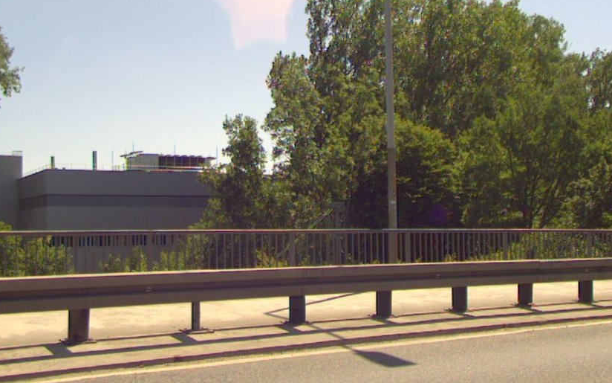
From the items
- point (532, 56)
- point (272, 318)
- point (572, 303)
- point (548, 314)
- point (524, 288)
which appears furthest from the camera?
point (532, 56)

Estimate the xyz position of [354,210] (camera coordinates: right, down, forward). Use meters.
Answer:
(3.10, 1.23, 48.68)

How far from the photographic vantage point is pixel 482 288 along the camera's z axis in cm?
1220

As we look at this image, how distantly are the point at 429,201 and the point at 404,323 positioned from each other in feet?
132

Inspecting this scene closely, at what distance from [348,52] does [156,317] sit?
6168cm

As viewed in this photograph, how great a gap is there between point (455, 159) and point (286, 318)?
4278 centimetres

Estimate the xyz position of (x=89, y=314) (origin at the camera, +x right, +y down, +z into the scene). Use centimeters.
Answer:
(-257, 139, 842)

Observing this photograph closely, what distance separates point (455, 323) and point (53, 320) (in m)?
4.72

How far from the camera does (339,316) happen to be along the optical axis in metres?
8.89

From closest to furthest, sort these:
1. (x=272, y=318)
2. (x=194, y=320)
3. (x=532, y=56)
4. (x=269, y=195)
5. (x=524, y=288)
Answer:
(x=194, y=320) < (x=272, y=318) < (x=524, y=288) < (x=269, y=195) < (x=532, y=56)

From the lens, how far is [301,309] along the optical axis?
9086mm

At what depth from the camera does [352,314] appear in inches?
351

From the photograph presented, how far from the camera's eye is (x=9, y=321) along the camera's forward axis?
783cm

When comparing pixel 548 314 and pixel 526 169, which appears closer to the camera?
pixel 548 314

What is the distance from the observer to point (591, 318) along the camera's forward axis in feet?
32.1

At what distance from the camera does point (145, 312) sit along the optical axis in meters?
8.71

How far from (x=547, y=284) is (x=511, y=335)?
16.0 feet

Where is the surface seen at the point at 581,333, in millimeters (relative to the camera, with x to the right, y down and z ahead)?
(3217, 1608, 8973)

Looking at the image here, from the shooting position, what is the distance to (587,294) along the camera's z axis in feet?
38.2

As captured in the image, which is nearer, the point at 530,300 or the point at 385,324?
the point at 385,324

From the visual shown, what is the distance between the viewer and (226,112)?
4518cm

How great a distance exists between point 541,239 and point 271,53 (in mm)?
44317

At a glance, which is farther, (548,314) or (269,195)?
(269,195)
